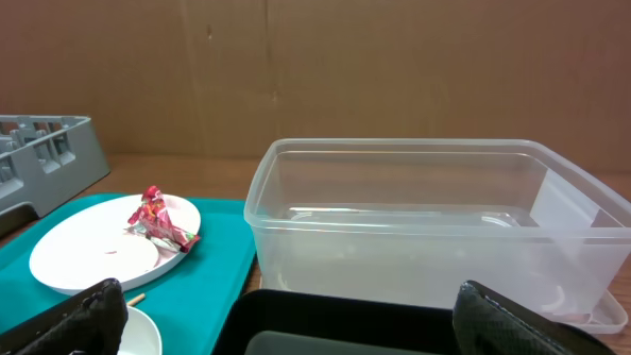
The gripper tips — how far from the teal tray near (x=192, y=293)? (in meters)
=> about 0.281 m
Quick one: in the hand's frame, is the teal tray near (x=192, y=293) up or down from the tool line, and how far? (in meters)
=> 0.183 m down
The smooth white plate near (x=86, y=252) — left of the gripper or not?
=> yes
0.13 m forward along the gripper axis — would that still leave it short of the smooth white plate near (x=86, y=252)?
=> yes
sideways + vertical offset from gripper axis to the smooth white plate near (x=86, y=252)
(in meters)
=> 0.239 m left, then 0.182 m down
